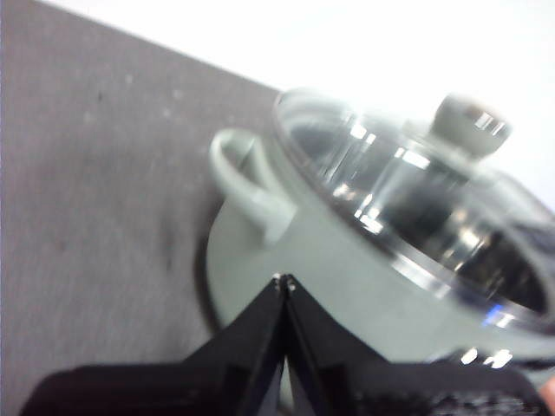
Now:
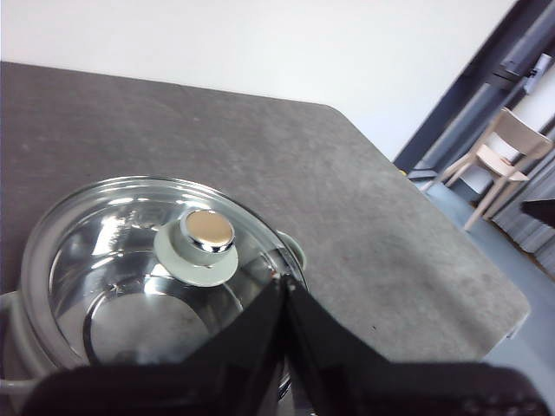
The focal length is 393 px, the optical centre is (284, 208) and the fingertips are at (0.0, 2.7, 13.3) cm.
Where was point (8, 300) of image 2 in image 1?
[251, 142]
